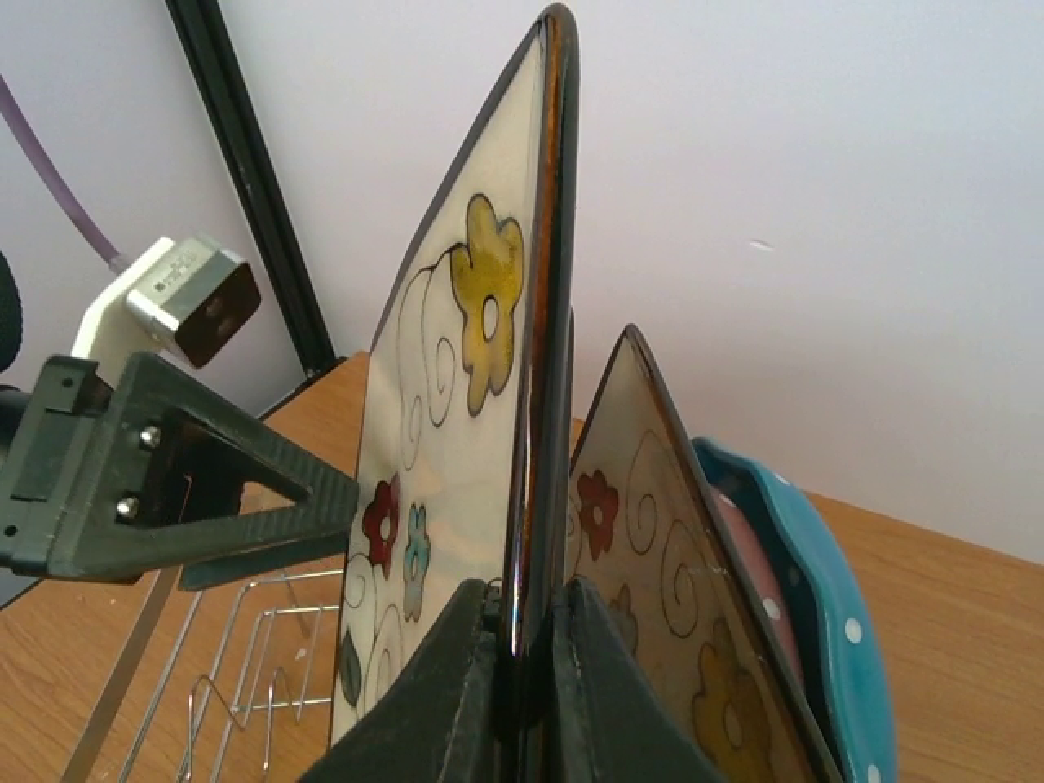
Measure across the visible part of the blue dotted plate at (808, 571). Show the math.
Real span ≈ 2.3 cm
Opposite edges: (788, 613), (857, 582)
Span in pixels = √((857 - 788)² + (613 - 582)²) = 76 px
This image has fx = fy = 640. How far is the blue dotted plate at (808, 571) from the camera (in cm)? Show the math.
Depth = focal length · real span / span in pixels = 640 · 2.3 / 76 = 19.4 cm
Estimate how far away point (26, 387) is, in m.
0.505
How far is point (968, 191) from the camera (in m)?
0.312
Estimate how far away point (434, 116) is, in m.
0.470
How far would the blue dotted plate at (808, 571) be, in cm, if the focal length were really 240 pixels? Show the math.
Depth = focal length · real span / span in pixels = 240 · 2.3 / 76 = 7.3 cm
